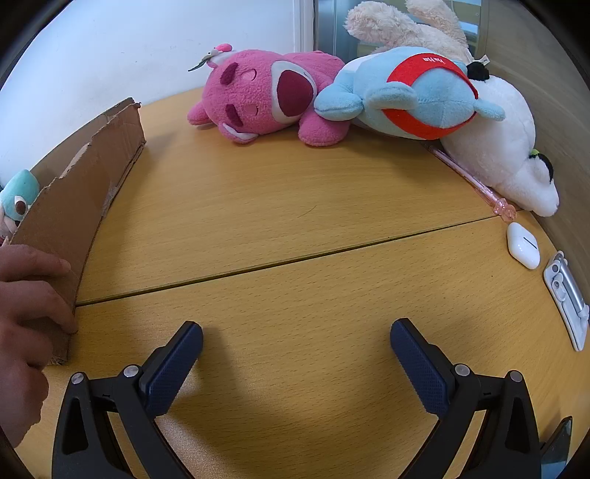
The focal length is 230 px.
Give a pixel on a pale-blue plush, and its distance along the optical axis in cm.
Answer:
(406, 92), 10.9 cm

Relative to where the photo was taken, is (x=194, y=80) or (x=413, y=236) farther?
(x=194, y=80)

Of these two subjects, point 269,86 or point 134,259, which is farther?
point 269,86

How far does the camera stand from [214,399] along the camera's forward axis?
0.092 metres

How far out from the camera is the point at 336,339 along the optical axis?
111 mm

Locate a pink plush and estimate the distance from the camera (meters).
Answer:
(264, 94), 0.177 meters

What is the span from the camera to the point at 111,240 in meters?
0.156

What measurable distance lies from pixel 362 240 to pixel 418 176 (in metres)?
0.119

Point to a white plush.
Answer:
(505, 147)

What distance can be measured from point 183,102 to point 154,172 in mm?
362

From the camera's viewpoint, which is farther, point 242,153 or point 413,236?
point 242,153

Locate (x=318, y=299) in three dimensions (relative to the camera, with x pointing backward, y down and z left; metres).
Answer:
(-0.125, 0.025, -0.013)

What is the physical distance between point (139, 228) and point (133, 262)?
36 millimetres

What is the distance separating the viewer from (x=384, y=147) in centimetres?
22.9

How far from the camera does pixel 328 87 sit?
0.607 ft

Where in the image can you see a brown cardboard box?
(79, 188)

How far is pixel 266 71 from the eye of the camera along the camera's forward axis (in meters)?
0.168

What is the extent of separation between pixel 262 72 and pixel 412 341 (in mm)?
248

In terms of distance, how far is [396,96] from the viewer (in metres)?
0.114

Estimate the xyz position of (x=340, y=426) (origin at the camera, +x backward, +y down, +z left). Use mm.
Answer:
(-84, 82, -22)

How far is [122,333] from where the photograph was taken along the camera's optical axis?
109mm
